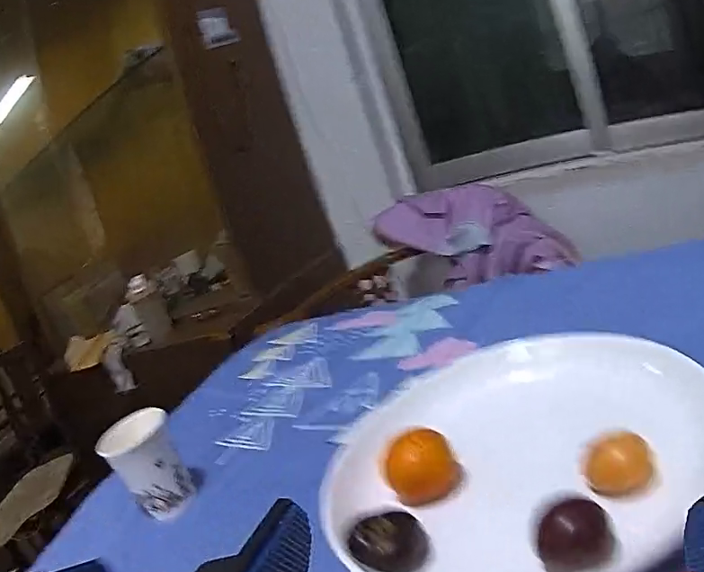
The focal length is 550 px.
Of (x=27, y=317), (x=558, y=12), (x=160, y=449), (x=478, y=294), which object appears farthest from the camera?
(x=27, y=317)

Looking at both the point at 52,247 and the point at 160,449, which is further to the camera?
the point at 52,247

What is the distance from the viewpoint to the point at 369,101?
1.52m

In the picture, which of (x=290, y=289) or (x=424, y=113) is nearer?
(x=290, y=289)

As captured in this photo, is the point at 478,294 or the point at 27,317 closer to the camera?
the point at 478,294

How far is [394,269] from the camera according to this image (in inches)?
62.58

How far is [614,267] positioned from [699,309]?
0.474 ft

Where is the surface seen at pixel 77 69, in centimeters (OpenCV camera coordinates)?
(-84.9, -64.4, 141.6)

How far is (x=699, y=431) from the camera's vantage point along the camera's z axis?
0.874ft

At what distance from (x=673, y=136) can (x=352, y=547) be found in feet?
4.50

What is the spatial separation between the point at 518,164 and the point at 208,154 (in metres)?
0.83

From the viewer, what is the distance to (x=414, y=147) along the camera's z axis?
1614 mm

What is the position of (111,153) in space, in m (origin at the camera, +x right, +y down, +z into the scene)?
(-0.749, -0.410, 1.550)

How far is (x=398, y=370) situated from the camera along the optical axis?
0.54 m

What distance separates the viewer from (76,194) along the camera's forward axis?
5.492 feet

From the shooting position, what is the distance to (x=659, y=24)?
1.16m

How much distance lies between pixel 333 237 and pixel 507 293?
3.633 feet

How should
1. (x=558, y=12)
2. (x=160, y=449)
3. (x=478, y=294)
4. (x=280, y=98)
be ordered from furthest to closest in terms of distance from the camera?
(x=280, y=98)
(x=558, y=12)
(x=478, y=294)
(x=160, y=449)

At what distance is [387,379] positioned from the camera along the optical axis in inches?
21.17

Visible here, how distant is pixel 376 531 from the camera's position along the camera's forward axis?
28.1 centimetres

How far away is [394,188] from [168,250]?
0.72 metres

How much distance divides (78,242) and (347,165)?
3.230 ft

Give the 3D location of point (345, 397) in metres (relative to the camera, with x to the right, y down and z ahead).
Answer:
(-0.008, 0.108, 0.540)
